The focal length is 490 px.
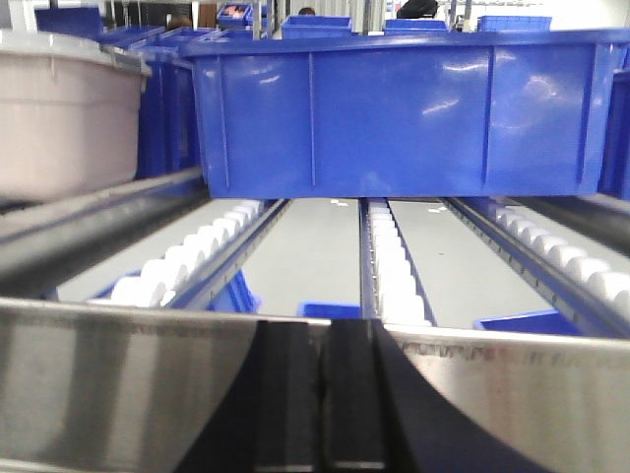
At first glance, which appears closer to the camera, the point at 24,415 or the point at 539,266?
the point at 24,415

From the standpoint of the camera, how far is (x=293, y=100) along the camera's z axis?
53.0 centimetres

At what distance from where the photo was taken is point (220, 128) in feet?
1.791

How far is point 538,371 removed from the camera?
16.0cm

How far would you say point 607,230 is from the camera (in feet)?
1.698

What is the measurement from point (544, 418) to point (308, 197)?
1.368 feet

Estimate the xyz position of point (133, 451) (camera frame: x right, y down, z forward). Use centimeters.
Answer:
(-6.1, 7.9, 16.9)

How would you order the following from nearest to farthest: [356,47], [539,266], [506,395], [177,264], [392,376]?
1. [392,376]
2. [506,395]
3. [177,264]
4. [539,266]
5. [356,47]

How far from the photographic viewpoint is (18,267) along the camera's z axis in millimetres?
304

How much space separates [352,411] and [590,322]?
0.929ft

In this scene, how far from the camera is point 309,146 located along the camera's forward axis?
54.3cm

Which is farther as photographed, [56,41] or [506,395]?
[56,41]

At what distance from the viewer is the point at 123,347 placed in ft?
0.561

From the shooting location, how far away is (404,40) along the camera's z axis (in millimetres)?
502

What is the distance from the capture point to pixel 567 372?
0.521 ft

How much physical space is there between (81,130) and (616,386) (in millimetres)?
472

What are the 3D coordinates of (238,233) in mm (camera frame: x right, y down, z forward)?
(-71, 13, 461)

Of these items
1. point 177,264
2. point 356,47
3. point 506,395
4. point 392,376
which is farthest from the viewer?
point 356,47

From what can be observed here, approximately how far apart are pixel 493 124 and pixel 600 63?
0.116m

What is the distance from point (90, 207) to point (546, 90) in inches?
17.72

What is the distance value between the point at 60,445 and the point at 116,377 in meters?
0.031

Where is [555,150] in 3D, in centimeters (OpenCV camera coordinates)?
(25.8, -7.4, 52.5)

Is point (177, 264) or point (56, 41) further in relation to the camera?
point (56, 41)
